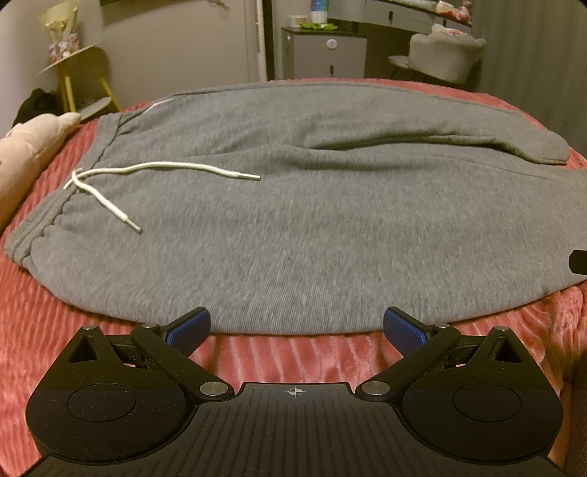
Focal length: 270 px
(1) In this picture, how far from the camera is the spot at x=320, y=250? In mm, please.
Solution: 198
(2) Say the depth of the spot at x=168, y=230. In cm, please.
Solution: 21.0
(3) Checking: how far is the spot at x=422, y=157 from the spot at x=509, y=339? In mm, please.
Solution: 234
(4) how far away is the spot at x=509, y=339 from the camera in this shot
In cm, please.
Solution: 7.0
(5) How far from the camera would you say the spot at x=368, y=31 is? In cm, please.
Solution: 113.9
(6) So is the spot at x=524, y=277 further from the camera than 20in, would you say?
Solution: No.
